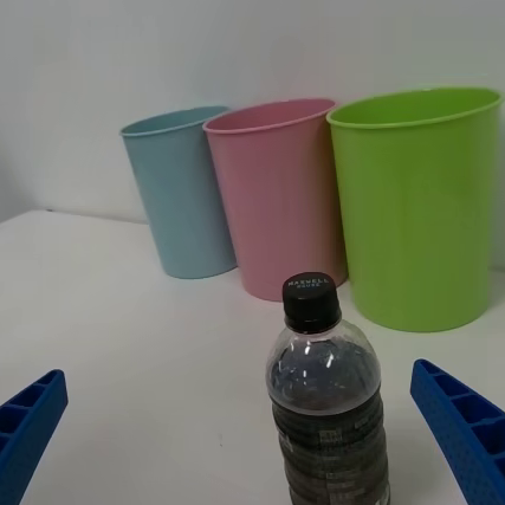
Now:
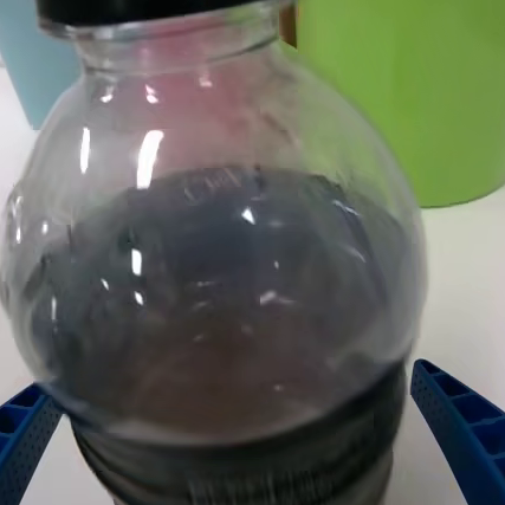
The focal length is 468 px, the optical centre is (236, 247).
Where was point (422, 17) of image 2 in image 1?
[412, 233]
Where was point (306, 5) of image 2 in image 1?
[349, 220]
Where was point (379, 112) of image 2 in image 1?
[395, 279]
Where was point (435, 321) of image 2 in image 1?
hidden
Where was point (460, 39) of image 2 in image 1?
[435, 243]
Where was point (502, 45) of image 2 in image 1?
[460, 244]
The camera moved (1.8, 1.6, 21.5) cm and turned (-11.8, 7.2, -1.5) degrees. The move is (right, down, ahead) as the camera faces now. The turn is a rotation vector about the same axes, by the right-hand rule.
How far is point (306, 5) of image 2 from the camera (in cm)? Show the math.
In image 1: (349, 220)
Lens distortion: small
With the camera's turn undone = (349, 220) rotated by (11.8, -7.2, 1.5) degrees = (293, 125)
Parallax in y = 125 − 5 = 120 px
Pixels from centre = 125 − 247 = -122 px
Depth = (focal length × move down − pixels from centre × move ahead) / parallax = (468 × 1.6 − (-122) × 21.5) / 120 = (748.8 − (-2623)) / 120 = 3371.8 / 120 = 28.1 cm
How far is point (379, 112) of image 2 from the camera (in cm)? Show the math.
In image 1: (395, 279)
Lens distortion: small
With the camera's turn undone = (395, 279) rotated by (11.8, -7.2, 1.5) degrees = (333, 186)
Parallax in y = 186 − 112 = 74 px
Pixels from centre = 186 − 247 = -61 px
Depth = (focal length × move down − pixels from centre × move ahead) / parallax = (468 × 1.6 − (-61) × 21.5) / 74 = (748.8 − (-1311.5)) / 74 = 2060.3 / 74 = 27.8 cm
